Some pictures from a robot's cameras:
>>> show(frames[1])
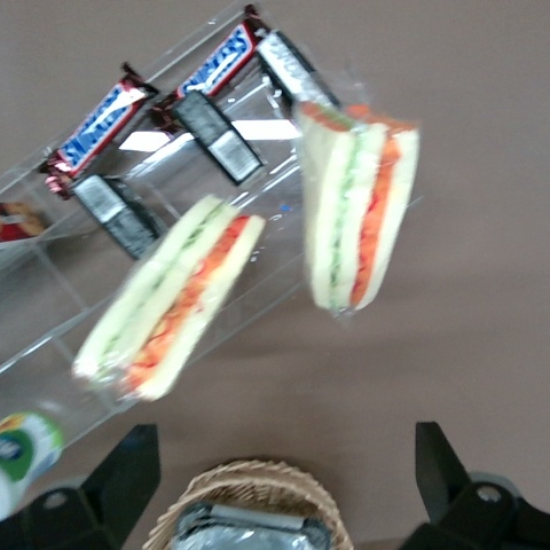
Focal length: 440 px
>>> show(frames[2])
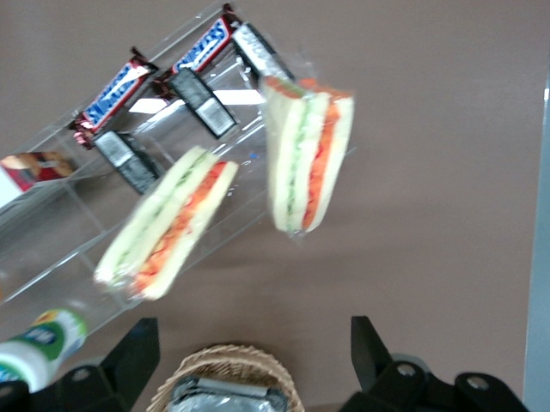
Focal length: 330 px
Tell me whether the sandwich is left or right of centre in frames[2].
Left.
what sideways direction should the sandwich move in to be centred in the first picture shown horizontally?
Right.
